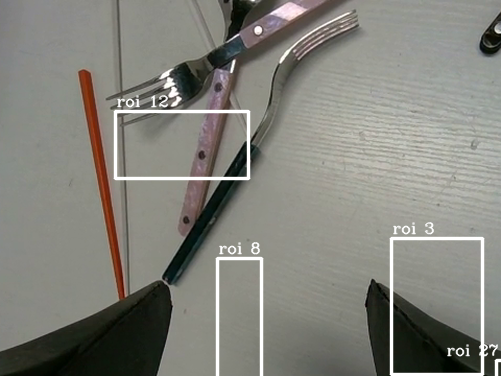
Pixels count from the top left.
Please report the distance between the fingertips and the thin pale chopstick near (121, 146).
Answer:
~221 millimetres
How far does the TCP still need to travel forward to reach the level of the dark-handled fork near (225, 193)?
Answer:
~117 millimetres
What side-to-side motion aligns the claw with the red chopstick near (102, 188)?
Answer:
left 135 millimetres
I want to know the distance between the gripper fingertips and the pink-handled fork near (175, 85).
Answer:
~198 millimetres
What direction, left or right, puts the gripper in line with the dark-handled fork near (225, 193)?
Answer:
left
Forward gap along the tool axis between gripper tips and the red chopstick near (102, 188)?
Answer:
~150 millimetres
